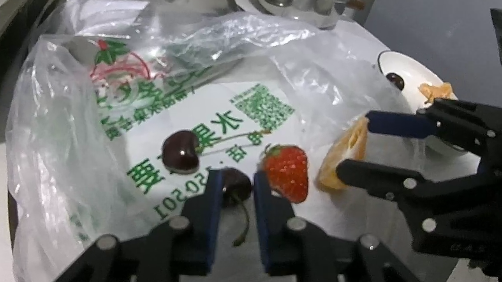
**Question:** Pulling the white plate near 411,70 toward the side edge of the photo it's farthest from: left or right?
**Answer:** left

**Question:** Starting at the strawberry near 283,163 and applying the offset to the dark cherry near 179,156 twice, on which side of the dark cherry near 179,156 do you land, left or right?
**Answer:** left

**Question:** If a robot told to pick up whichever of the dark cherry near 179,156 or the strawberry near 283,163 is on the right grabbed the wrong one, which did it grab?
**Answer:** the dark cherry

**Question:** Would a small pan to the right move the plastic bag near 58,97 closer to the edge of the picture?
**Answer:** yes

